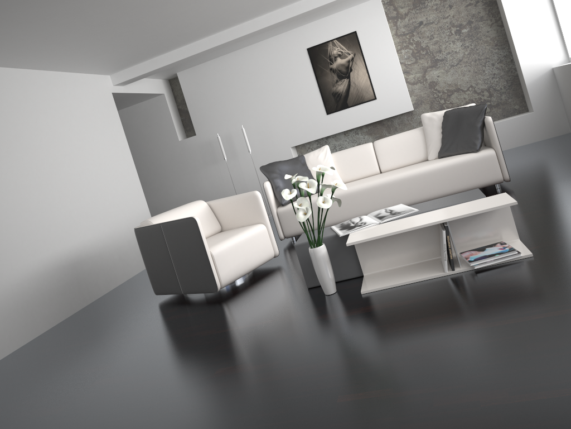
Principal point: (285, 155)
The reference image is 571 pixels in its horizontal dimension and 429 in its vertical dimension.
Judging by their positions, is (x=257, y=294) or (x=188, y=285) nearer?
(x=257, y=294)

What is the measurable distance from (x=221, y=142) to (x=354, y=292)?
473cm

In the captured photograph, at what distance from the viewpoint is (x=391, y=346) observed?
216 centimetres

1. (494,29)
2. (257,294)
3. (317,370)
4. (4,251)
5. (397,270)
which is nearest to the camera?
(317,370)

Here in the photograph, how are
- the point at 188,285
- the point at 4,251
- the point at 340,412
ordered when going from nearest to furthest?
the point at 340,412 → the point at 188,285 → the point at 4,251

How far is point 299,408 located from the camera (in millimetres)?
1898

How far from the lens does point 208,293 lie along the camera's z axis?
3.98 m

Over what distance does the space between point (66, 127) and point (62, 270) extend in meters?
1.57

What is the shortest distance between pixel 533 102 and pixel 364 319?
505cm

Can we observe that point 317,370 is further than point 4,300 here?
No

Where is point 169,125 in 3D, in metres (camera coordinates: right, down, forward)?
(-1.85, -0.47, 7.81)

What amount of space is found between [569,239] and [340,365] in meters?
1.55

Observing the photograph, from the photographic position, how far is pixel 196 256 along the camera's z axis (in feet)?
12.4

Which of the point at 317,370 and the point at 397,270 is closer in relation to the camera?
the point at 317,370

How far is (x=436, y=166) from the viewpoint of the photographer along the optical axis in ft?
14.8

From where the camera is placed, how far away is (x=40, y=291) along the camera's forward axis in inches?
176

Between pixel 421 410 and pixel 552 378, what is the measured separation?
17.2 inches

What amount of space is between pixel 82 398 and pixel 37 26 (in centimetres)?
291

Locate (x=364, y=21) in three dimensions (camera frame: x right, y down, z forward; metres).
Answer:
(1.10, -1.87, 6.86)

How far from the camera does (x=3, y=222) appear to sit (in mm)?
4314

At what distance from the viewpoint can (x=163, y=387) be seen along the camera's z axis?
2.47 meters

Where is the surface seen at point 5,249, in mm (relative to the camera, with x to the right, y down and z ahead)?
(-2429, 818, 4257)

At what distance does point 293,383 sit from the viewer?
211 centimetres
